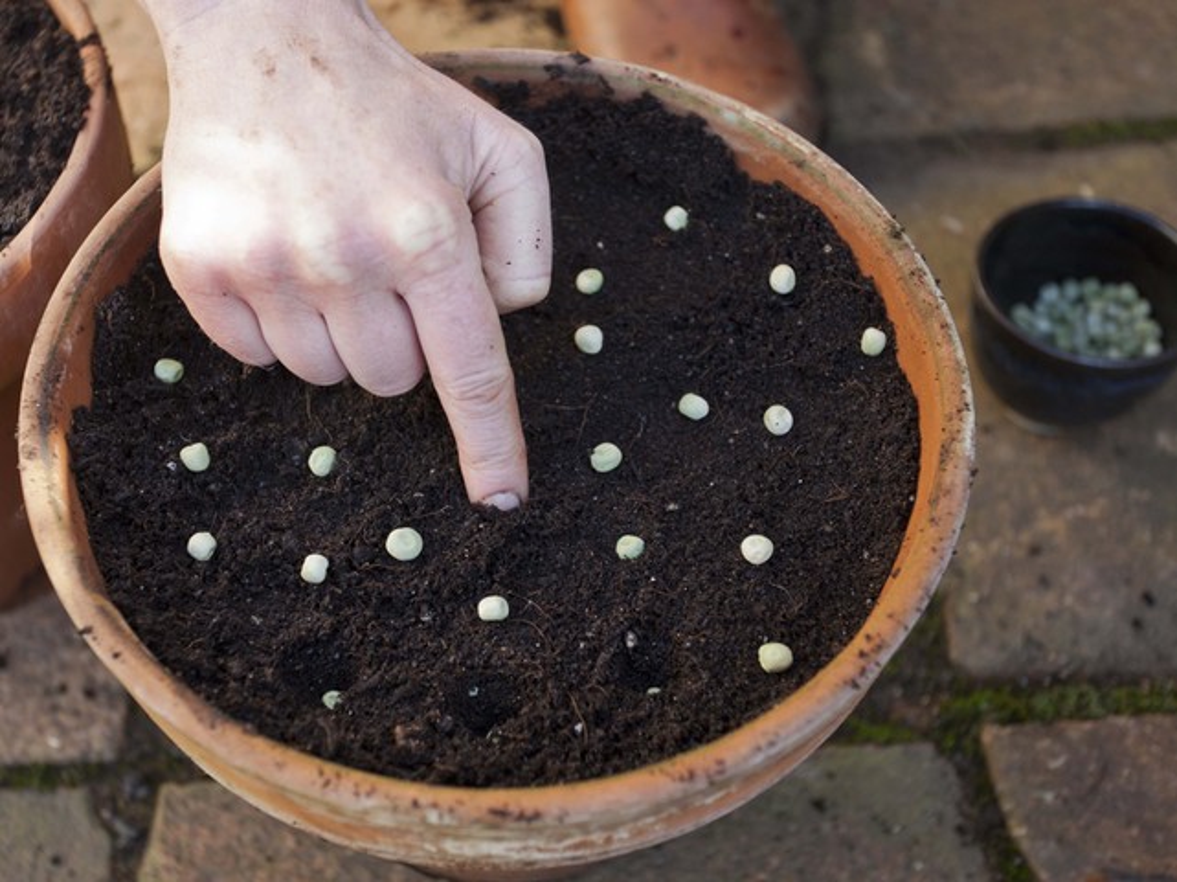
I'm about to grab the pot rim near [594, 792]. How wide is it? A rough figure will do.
27 cm
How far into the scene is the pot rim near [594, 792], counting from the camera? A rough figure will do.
Somewhere near 52 cm.
